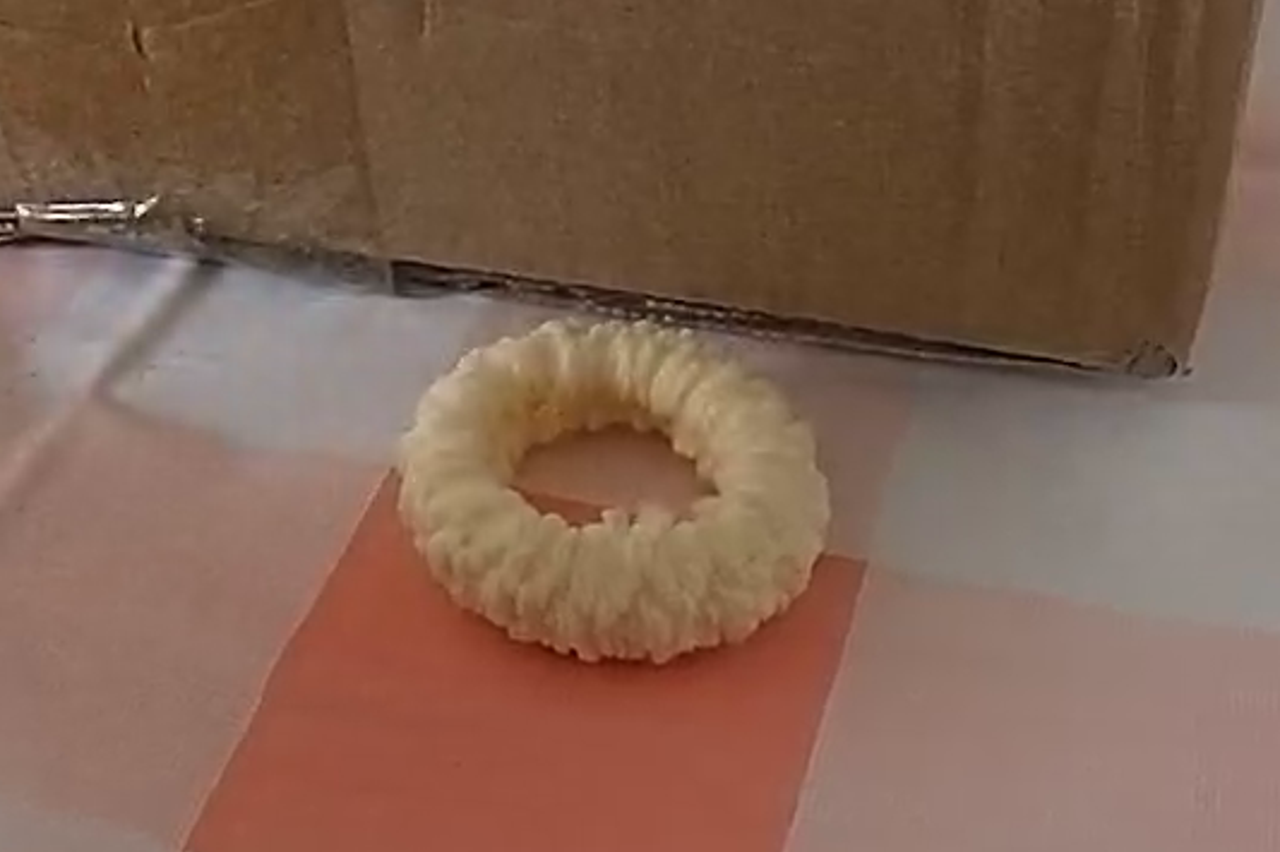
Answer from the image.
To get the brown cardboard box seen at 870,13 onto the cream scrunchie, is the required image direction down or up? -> Down
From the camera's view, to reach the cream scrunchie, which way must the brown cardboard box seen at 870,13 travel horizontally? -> Left
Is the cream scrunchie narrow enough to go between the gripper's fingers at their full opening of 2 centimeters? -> No
